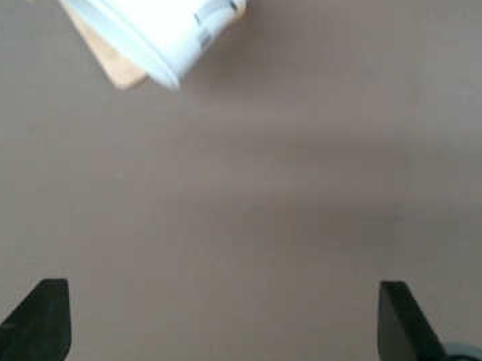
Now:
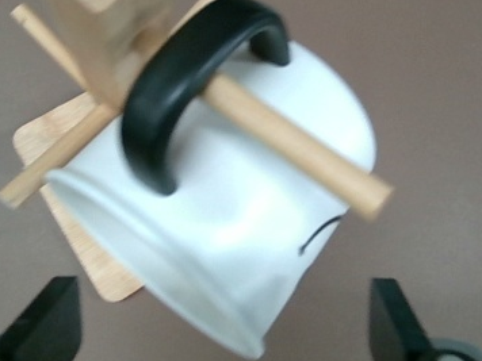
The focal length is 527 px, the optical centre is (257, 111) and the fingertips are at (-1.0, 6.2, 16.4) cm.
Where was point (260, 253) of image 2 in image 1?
[167, 18]
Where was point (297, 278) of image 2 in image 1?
[199, 38]
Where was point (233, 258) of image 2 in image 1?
[150, 20]
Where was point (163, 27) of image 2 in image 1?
out of view
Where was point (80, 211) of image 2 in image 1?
[69, 0]
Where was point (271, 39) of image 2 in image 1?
out of view
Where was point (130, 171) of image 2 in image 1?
out of view
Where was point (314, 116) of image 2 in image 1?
out of view
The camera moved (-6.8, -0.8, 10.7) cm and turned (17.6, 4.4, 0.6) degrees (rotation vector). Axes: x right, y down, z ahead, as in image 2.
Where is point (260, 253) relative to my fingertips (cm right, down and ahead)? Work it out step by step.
Match in image 1: (167, 18)
Lens distortion: small
With the camera's turn undone = (167, 18) rotated by (-17.6, -4.4, -0.6) degrees = (125, 182)
Parallax in x = 125 - 260 = -135 px
Pixels from centre = 125 - 257 = -132 px
Depth = (focal length * move right - pixels from centre * move ahead) / parallax = (527 * (-6.8) - (-132) * 10.7) / (-135) = (-3583.6 - (-1412.4)) / (-135) = -2171.2 / (-135) = 16.1 cm
Right of the camera = (x - centre x) * depth / focal length = (260 - 257) * 16.1 / 527 = 0.1 cm
Down from the camera = (y - centre y) * depth / focal length = (253 - 111) * 16.1 / 527 = 4.3 cm
Offset = (right, down, depth) - fingertips = (0.1, 4.3, 16.1) - (-1.0, 6.2, 16.4) = (1.1, -1.9, -0.3) cm
Between the fingers? no
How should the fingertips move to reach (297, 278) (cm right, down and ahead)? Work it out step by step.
Match in image 1: (199, 38)
Lens distortion: small
With the camera's turn undone = (199, 38) rotated by (-17.6, -4.4, -0.6) degrees = (157, 202)
Parallax in x = 157 - 297 = -140 px
Pixels from centre = 157 - 257 = -100 px
Depth = (focal length * move right - pixels from centre * move ahead) / parallax = (527 * (-6.8) - (-100) * 10.7) / (-140) = (-3583.6 - (-1070)) / (-140) = -2513.6 / (-140) = 18.0 cm
Right of the camera = (x - centre x) * depth / focal length = (297 - 257) * 18.0 / 527 = 1.4 cm
Down from the camera = (y - centre y) * depth / focal length = (278 - 111) * 18.0 / 527 = 5.7 cm
Offset = (right, down, depth) - fingertips = (1.4, 5.7, 18.0) - (-1.0, 6.2, 16.4) = (2.4, -0.5, 1.6) cm
Between the fingers? no
